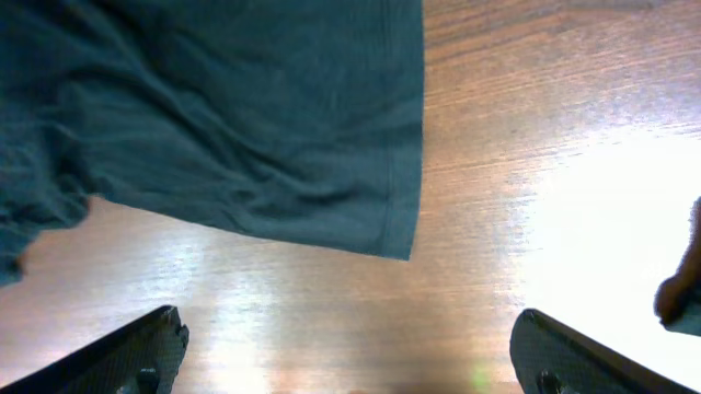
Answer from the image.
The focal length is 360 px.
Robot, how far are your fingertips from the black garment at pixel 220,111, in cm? approx. 22.7 cm
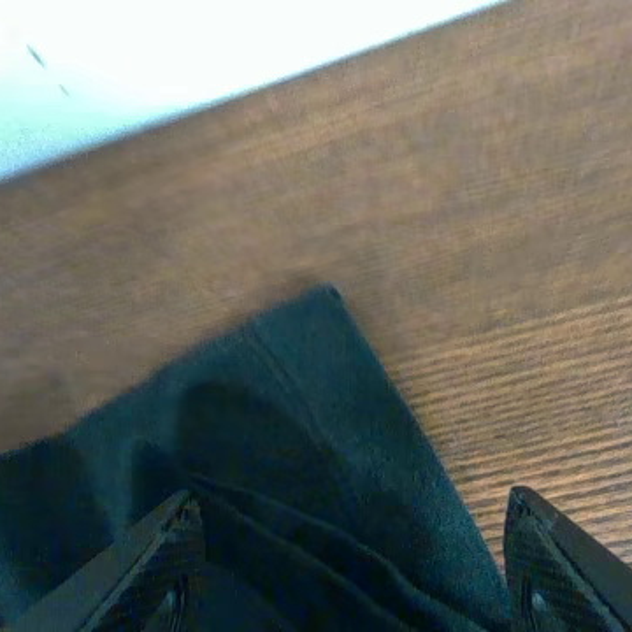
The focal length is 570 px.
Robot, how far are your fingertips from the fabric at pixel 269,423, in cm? approx. 4.5 cm
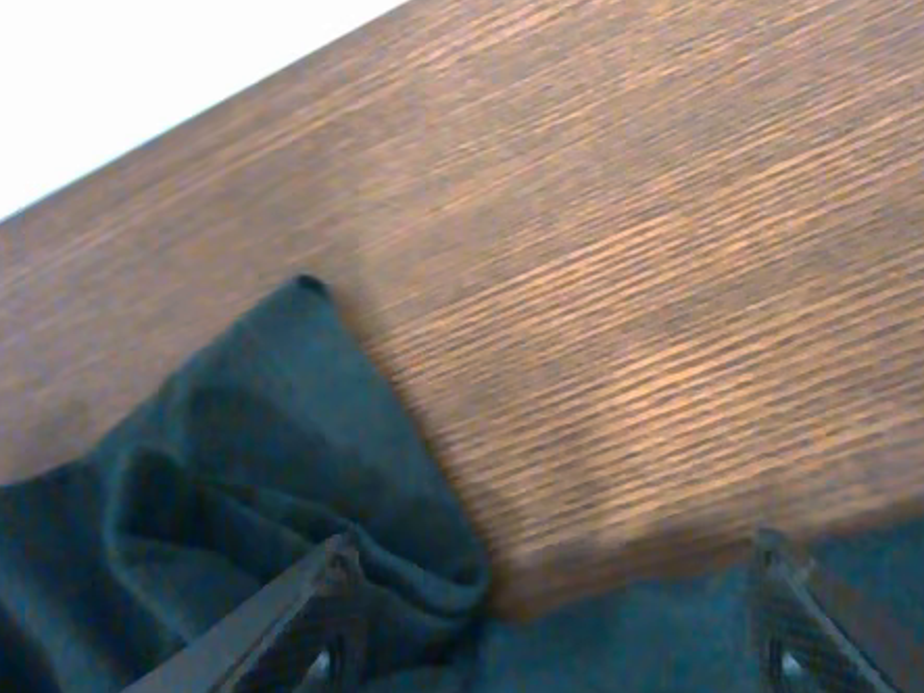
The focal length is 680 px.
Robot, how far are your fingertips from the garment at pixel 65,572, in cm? approx. 14.2 cm
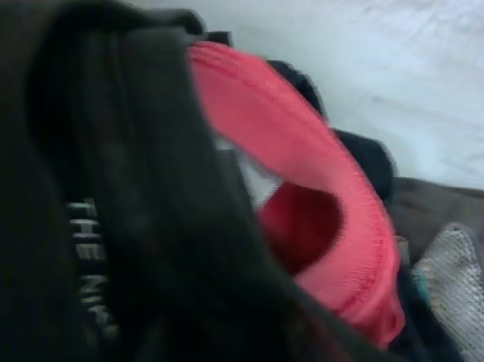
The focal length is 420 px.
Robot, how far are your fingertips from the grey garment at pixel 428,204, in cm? approx. 12.0 cm
